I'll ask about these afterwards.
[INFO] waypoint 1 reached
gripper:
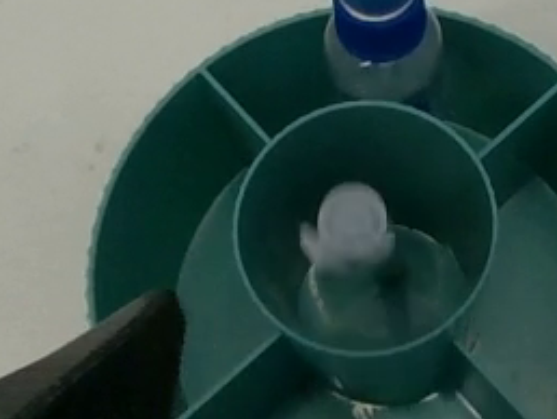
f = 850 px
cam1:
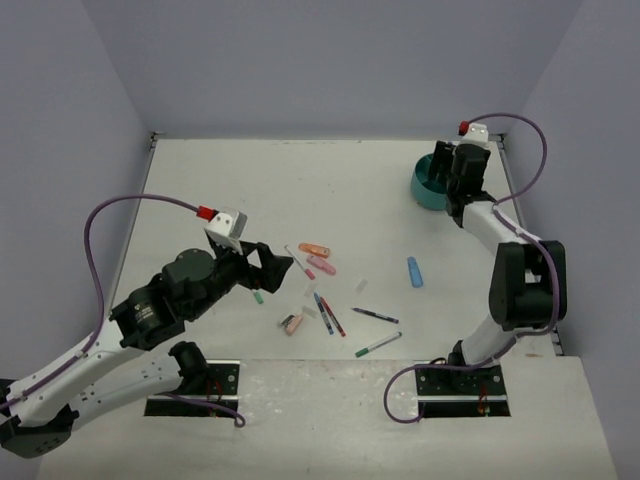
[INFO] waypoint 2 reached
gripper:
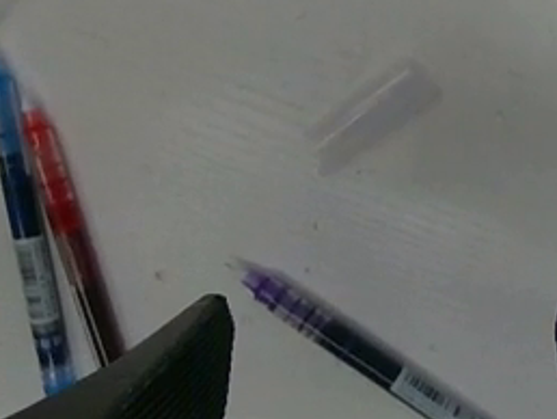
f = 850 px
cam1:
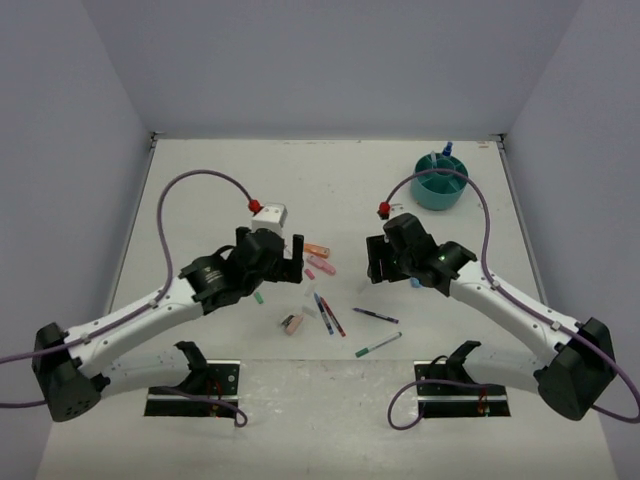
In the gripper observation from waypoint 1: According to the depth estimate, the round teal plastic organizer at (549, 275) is 26.0 cm from the camera.
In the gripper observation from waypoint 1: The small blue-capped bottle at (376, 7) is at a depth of 19.0 cm.
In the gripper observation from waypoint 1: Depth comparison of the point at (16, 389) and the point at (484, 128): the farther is the point at (484, 128).
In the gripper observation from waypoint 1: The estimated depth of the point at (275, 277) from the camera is 21.7 cm.
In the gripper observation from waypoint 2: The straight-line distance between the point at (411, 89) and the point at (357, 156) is 2.7 cm.
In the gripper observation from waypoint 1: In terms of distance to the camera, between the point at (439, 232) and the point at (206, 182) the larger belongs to the point at (206, 182).
